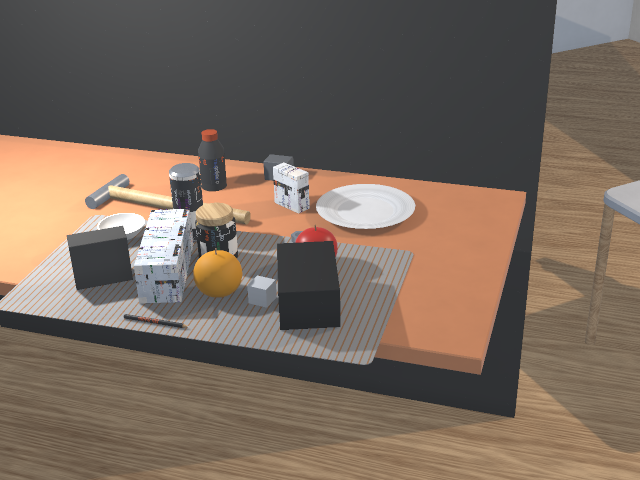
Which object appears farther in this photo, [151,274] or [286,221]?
[286,221]

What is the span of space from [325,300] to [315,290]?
2.3 centimetres

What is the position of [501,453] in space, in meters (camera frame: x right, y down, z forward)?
(0.428, 0.503, 2.123)

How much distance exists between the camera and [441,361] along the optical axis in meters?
1.302

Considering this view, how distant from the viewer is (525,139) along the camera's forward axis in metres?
1.882

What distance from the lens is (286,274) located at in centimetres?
136.5

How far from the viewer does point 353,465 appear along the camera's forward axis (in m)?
2.101

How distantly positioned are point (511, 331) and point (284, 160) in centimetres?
71.4

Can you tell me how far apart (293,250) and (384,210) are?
0.309 m

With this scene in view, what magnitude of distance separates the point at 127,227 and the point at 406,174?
26.15 inches

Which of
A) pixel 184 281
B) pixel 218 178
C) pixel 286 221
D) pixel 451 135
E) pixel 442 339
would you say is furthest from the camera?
pixel 451 135

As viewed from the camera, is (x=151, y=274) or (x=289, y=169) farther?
(x=289, y=169)

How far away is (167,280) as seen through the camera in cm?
140.8

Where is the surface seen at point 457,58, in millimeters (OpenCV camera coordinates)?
(282, -372, 1844)

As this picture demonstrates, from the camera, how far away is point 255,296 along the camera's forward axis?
55.42 inches

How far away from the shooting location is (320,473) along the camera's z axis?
2.081 metres

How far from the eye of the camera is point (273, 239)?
1601 millimetres
